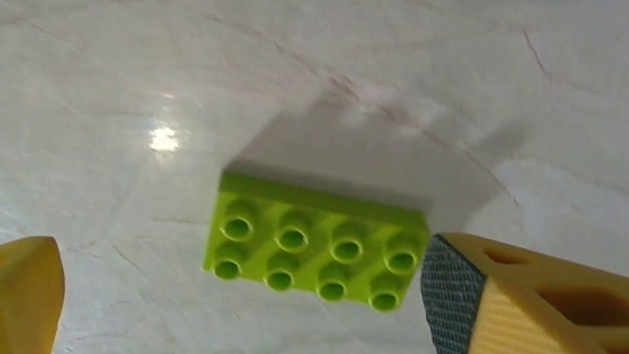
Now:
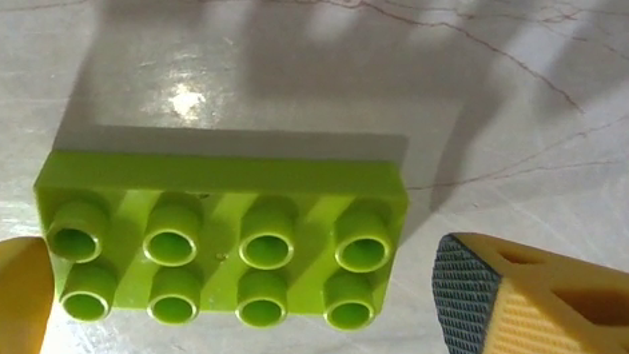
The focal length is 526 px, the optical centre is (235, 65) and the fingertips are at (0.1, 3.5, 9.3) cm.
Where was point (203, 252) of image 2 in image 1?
[310, 245]
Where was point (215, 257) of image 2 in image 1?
[310, 253]
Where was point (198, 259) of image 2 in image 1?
[305, 250]
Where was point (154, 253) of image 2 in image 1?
[281, 241]
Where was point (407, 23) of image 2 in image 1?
[441, 144]
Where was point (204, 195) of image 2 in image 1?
[315, 213]
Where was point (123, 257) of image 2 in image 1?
[256, 243]
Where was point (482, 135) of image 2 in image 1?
[474, 213]
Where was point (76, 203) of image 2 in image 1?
[239, 205]
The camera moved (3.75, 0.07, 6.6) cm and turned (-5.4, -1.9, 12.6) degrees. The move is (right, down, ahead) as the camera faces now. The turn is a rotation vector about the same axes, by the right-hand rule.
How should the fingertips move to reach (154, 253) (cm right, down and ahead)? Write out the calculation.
In image 1: (281, 241)
Lens distortion: small
Without the rotation = (281, 241) rotated by (5.4, 1.9, -12.6) degrees = (328, 173)
Disparity in x = 328 − 154 = 174 px
Pixels from centre = 328 − 235 = 93 px
Depth = (focal length × move right − pixels from centre × move ahead) ÷ disparity = (526 × 3.75 − 93 × 6.6) ÷ 174 = (1972.5 − 613.8) ÷ 174 = 1358.7 ÷ 174 = 7.8 cm
Right of the camera = (x − centre x) × depth ÷ focal length = (154 − 235) × 7.8 ÷ 526 = -1.2 cm
Down from the camera = (y − centre y) × depth ÷ focal length = (253 − 65) × 7.8 ÷ 526 = 2.8 cm
From the fingertips = (right, down, depth) − fingertips = (-1.2, 2.8, 7.8) − (0.1, 3.5, 9.3) = (-1.3, -0.7, -1.5) cm
Is that point where the fingertips would close? maybe
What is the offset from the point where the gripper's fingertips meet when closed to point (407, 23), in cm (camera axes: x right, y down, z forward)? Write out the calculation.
In image 1: (441, 144)
Lens distortion: small
Without the rotation = (441, 144) rotated by (5.4, 1.9, -12.6) degrees = (467, 46)
Disparity in x = 467 − 407 = 60 px
Pixels from centre = 467 − 235 = 232 px
Depth = (focal length × move right − pixels from centre × move ahead) ÷ disparity = (526 × 3.75 − 232 × 6.6) ÷ 60 = (1972.5 − 1531.2) ÷ 60 = 441.3 ÷ 60 = 7.4 cm
Right of the camera = (x − centre x) × depth ÷ focal length = (407 − 235) × 7.4 ÷ 526 = 2.4 cm
Down from the camera = (y − centre y) × depth ÷ focal length = (23 − 65) × 7.4 ÷ 526 = -0.6 cm
From the fingertips = (right, down, depth) − fingertips = (2.4, -0.6, 7.4) − (0.1, 3.5, 9.3) = (2.3, -4.1, -1.9) cm
Is that point where the fingertips would close? no
